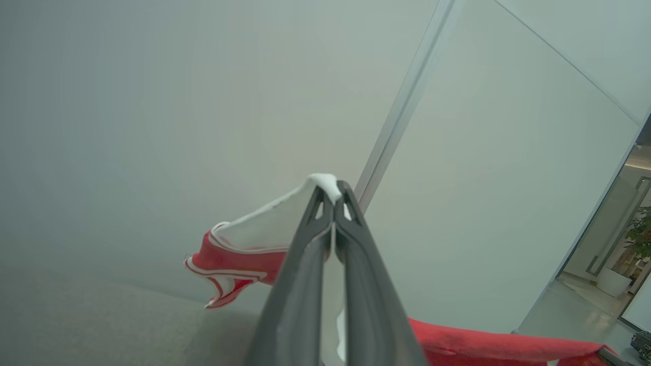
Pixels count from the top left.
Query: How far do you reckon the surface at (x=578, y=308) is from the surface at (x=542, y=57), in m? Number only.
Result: 3.262
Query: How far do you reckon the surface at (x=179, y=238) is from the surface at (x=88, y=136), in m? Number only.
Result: 0.308
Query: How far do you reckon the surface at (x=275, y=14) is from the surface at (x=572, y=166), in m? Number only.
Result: 1.104
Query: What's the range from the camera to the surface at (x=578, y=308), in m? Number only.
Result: 2.506
